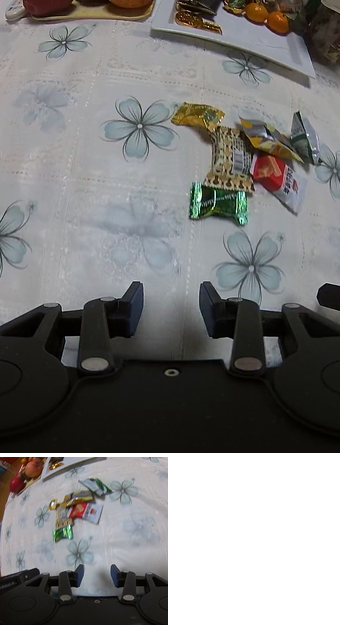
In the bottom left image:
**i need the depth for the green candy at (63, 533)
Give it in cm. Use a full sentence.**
The z-distance from the camera to the green candy at (63, 533) is 26.5 cm.

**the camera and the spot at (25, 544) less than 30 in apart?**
Yep.

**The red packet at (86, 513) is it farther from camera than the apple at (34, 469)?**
Nope.

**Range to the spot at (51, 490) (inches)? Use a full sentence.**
From the lens, the spot at (51, 490) is about 12.8 in away.

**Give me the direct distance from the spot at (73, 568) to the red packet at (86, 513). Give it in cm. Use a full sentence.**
The segment joining the spot at (73, 568) and the red packet at (86, 513) has a length of 13.2 cm.

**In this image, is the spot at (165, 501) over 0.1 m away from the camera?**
Yep.

